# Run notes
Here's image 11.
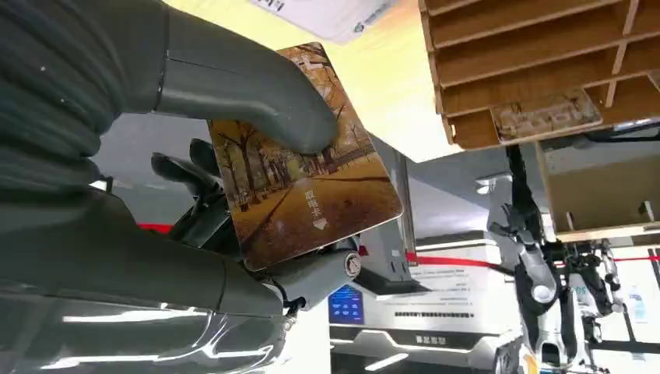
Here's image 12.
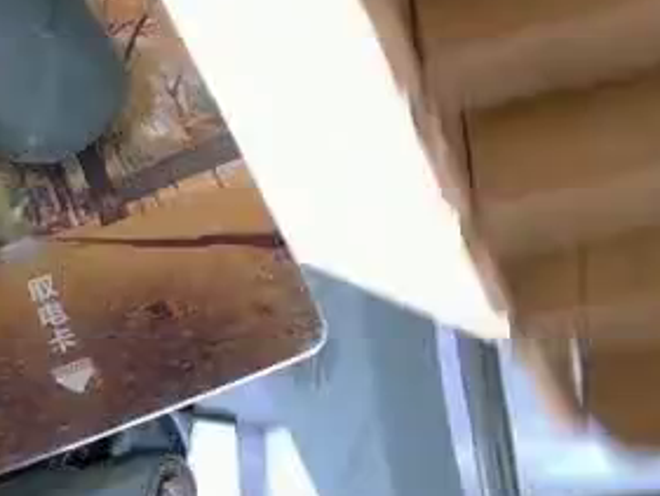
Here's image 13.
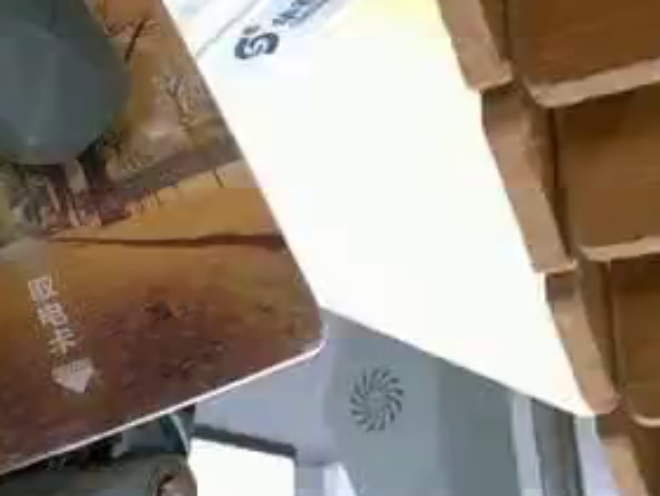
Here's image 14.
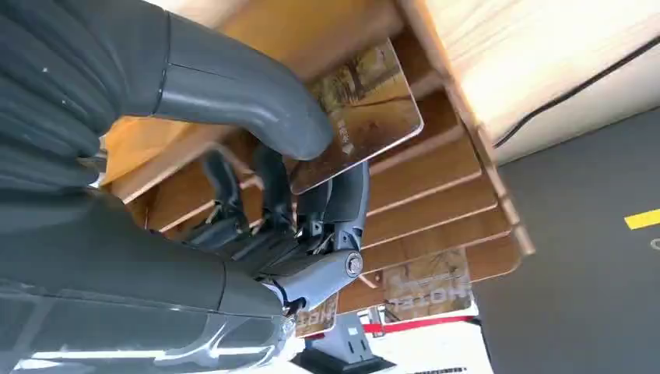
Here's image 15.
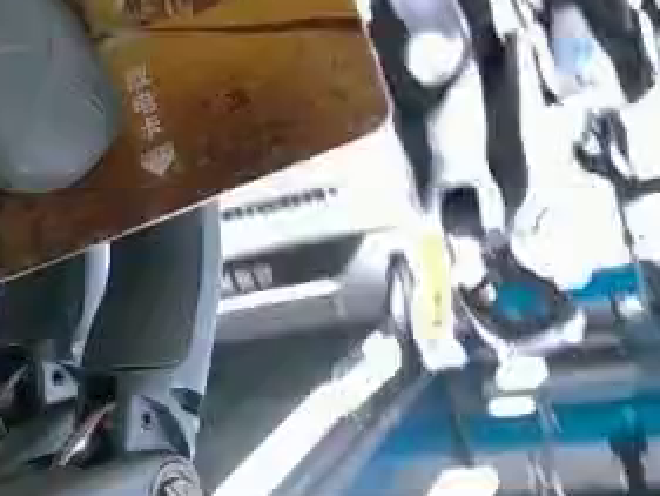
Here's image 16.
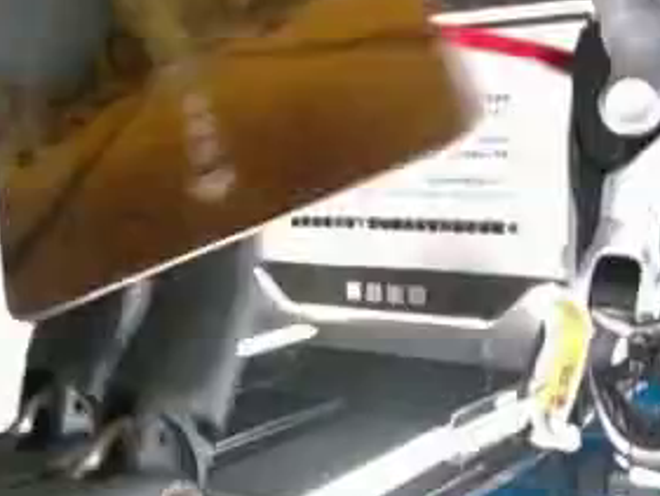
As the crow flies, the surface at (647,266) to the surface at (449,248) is 626 cm.
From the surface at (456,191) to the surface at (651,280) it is 626 cm.
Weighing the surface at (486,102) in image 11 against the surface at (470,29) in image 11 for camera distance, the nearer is the surface at (470,29) in image 11.
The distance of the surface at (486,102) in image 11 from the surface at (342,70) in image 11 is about 19 cm.
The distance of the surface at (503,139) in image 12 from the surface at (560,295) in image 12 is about 3 cm.
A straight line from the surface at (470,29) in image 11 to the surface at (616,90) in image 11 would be 12 cm long.
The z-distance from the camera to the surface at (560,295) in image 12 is 18 cm.
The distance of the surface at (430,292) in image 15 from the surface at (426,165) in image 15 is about 36 cm.
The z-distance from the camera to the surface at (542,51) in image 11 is 20 cm.
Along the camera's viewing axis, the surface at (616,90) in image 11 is 23 cm out.
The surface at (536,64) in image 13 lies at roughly 11 cm from the camera.
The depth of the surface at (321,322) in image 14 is 24 cm.
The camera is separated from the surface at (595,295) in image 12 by 18 cm.
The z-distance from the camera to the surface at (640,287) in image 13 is 14 cm.
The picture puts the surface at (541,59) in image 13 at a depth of 11 cm.
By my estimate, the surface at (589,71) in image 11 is 21 cm from the camera.
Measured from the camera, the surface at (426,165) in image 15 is 191 cm away.
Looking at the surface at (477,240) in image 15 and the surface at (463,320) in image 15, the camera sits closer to the surface at (477,240) in image 15.
